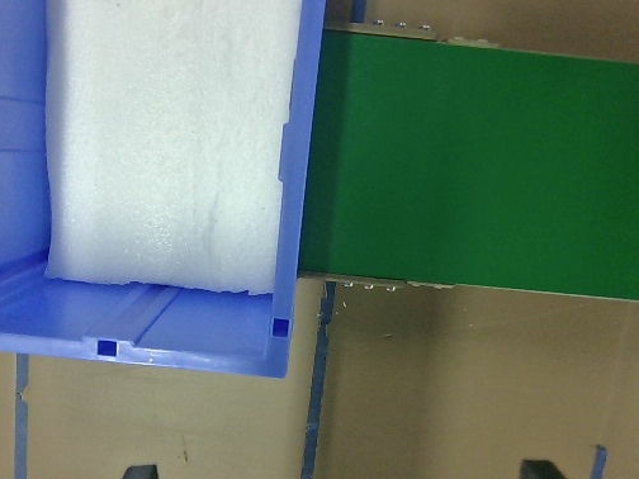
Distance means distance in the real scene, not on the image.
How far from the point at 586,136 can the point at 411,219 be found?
0.405 ft

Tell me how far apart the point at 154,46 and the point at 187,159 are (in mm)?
79

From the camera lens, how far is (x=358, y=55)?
38.0 cm

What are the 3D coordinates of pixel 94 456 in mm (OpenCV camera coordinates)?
(-190, 183, 484)

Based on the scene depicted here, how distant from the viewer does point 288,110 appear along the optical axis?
1.351 ft

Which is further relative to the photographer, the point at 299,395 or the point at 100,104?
the point at 299,395

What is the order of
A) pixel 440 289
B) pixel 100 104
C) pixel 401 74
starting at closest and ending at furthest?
pixel 401 74 < pixel 100 104 < pixel 440 289

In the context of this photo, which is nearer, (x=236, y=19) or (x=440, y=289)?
(x=236, y=19)

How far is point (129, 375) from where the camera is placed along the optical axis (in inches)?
18.59

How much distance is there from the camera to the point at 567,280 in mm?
403

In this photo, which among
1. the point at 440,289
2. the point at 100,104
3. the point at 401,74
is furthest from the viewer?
the point at 440,289

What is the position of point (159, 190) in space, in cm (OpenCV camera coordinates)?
(-11.4, -3.5, 42.0)

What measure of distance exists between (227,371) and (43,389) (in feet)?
0.76

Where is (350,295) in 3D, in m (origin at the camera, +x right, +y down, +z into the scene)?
(0.024, 0.044, 0.462)

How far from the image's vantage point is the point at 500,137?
390mm

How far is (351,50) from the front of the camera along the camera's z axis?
0.38 metres

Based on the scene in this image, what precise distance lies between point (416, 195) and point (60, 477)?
37.8 cm

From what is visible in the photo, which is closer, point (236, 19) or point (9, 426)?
point (236, 19)

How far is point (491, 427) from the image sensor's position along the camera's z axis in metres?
0.49

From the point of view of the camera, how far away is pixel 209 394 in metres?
0.48

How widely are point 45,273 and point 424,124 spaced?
288 mm

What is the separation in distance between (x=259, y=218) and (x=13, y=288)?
0.17 m

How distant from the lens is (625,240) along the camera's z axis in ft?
1.31
